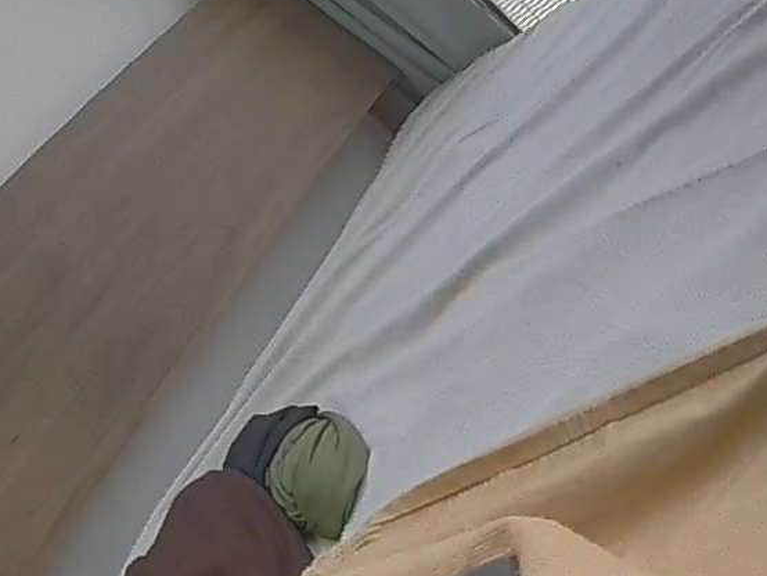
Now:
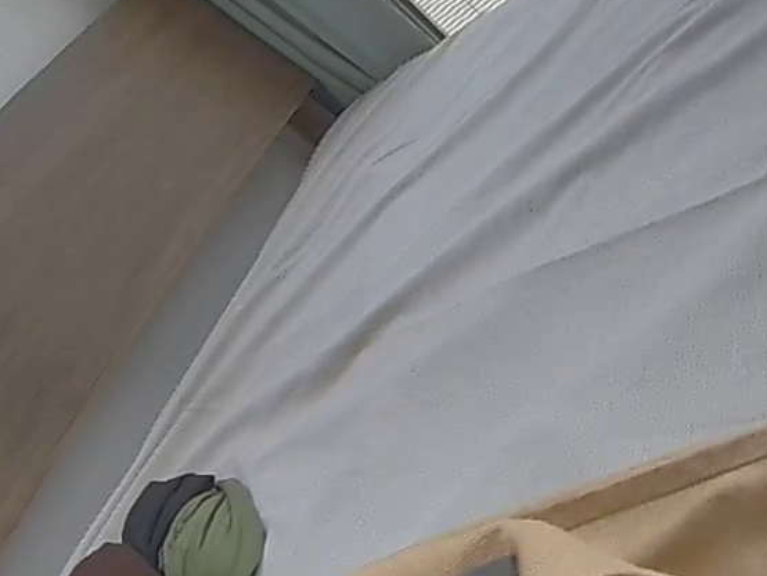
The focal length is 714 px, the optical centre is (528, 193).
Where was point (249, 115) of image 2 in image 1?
[335, 101]
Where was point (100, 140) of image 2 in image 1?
[198, 118]
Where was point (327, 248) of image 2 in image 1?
[417, 215]
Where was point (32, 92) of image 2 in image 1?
[135, 71]
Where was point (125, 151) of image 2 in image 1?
[221, 129]
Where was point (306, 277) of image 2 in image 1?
[398, 240]
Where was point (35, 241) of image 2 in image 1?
[136, 208]
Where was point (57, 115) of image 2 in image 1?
[158, 93]
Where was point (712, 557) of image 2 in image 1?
out of view
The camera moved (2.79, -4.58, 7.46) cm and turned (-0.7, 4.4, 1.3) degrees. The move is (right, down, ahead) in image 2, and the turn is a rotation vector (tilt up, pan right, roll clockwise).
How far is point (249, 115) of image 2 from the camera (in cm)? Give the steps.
Match in image 1: (335, 101)
Lens distortion: too large to triangulate
Depth ~ 127.5 cm
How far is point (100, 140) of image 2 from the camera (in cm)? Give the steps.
Match in image 1: (198, 118)
Lens distortion: too large to triangulate
Depth ~ 107.9 cm
